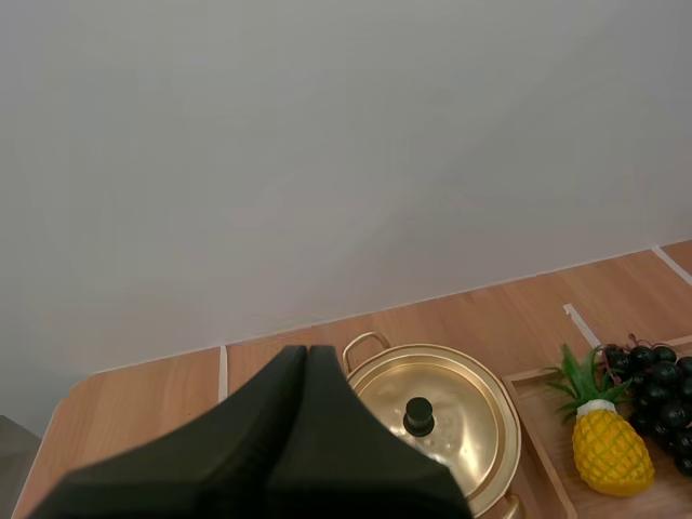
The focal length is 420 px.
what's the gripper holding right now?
nothing that can be seen
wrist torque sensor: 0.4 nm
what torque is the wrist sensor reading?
0.4 nm
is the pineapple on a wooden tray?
yes, it is
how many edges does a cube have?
a cube has 12 edges.
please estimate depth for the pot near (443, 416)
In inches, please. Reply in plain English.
It's about 14.7 inches away.
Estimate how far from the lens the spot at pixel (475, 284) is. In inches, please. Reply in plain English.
It's roughly 22.6 inches from the lens.
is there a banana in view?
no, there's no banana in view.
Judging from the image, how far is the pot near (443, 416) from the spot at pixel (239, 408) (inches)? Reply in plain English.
Around 13.1 inches.
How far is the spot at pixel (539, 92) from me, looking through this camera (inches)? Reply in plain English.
Close to 15.7 inches.
